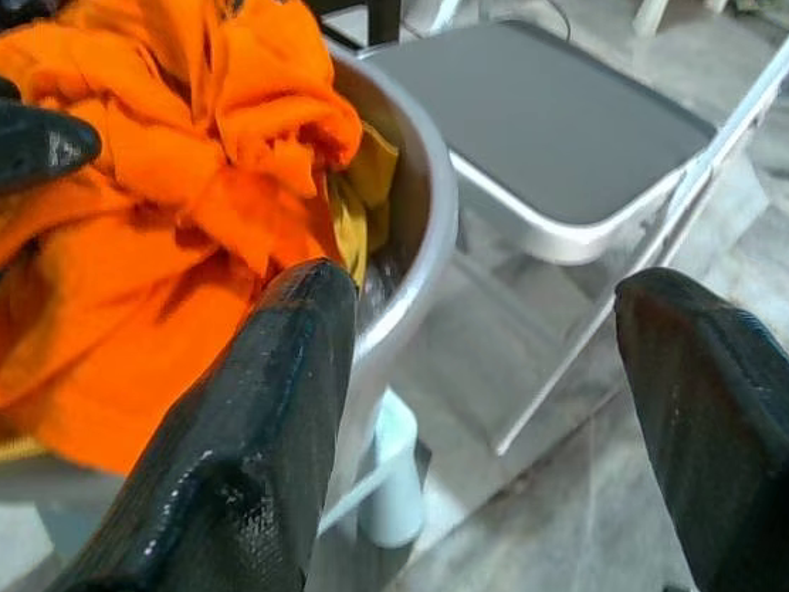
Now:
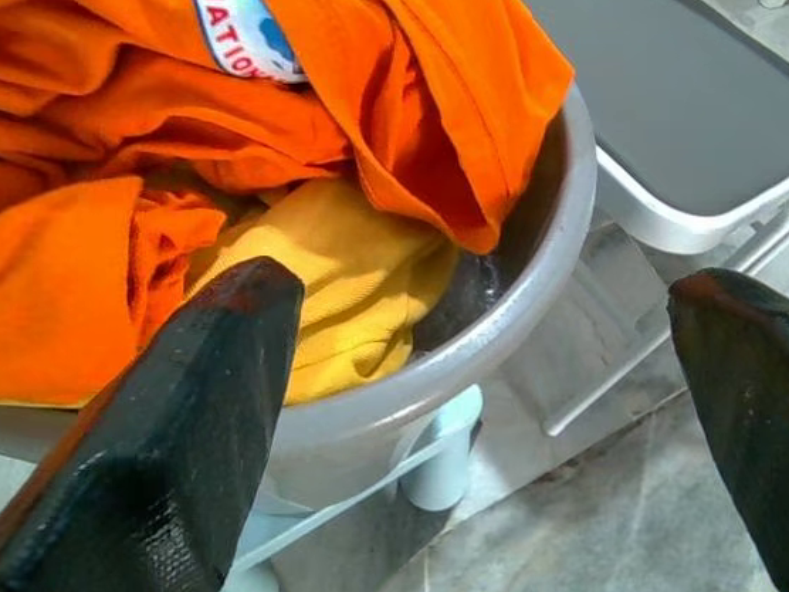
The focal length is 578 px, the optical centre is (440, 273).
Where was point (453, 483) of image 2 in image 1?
[410, 514]
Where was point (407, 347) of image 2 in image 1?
hidden
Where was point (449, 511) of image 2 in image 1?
[411, 544]
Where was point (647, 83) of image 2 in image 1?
[525, 117]
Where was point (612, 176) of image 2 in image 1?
[501, 203]
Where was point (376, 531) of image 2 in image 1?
[342, 576]
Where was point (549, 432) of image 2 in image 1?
[497, 450]
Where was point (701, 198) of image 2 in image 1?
[582, 211]
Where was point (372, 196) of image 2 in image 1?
moved
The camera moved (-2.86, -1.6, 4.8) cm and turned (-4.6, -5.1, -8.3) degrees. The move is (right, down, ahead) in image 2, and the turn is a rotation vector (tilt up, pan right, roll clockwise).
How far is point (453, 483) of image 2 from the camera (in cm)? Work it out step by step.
In image 1: (410, 514)
Lens distortion: small
Corrected for the turn = (410, 514) rotated by (4.6, 5.1, 8.3) degrees = (431, 458)
Shift in y = 458 − 483 = -25 px
Pixels from centre = 458 − 273 = 185 px
Depth = (focal length × move down − pixels from centre × move ahead) ÷ shift = (578 × (-1.6) − 185 × 4.8) ÷ (-25) = (-924.8 − 888) ÷ (-25) = -1812.8 ÷ (-25) = 72.5 cm
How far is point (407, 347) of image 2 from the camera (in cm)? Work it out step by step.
In image 1: hidden, so can't triangulate
Depth by eye ≈ 23.5 cm
